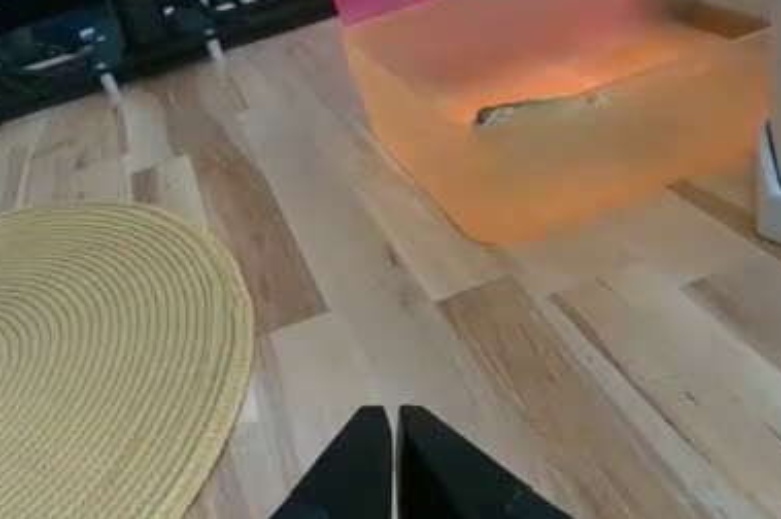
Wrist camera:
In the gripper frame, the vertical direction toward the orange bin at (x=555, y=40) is up.
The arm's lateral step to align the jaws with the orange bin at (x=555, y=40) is 133 mm right.
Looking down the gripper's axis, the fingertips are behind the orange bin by 404 mm.
